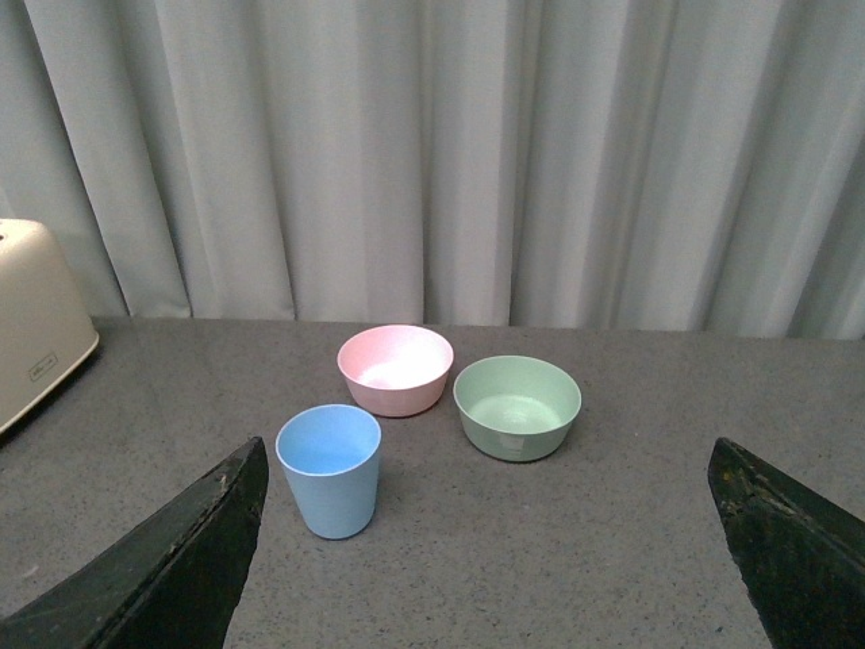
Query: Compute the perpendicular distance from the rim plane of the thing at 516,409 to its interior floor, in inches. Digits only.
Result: 1.7
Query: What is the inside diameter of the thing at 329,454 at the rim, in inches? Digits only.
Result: 2.9
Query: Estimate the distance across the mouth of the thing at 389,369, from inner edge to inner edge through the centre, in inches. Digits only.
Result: 4.6
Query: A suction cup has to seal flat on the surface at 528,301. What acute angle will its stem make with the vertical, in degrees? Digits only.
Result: 89
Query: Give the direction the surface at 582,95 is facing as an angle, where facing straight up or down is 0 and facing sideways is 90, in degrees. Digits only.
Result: 88
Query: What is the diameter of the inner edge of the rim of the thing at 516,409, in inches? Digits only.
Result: 4.4
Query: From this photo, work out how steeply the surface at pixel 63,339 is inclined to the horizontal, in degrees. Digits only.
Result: 89
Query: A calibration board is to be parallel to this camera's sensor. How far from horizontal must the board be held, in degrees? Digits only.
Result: 61
